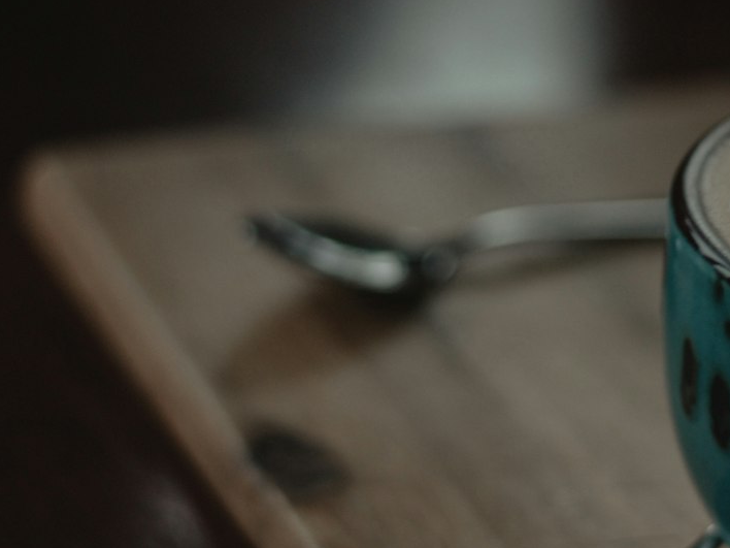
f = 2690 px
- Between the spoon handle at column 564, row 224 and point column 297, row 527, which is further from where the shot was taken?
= spoon handle at column 564, row 224
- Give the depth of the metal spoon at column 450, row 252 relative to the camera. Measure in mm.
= 586
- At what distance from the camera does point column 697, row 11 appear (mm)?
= 742
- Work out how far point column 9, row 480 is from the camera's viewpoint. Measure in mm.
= 510
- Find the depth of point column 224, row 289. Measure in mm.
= 572
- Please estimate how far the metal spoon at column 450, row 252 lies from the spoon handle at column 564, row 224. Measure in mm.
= 31
